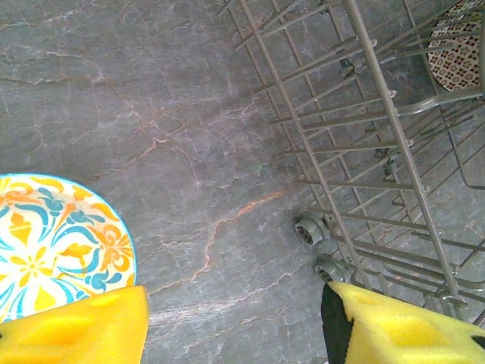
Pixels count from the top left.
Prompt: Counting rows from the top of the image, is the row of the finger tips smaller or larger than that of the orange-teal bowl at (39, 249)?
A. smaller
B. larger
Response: B

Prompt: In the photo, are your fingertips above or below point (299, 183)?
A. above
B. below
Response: B

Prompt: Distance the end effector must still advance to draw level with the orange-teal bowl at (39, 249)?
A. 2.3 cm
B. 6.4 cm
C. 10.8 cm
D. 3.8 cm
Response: C

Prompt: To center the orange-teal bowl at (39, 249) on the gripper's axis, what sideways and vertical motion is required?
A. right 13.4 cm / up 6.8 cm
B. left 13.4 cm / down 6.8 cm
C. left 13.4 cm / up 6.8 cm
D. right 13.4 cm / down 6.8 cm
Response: B

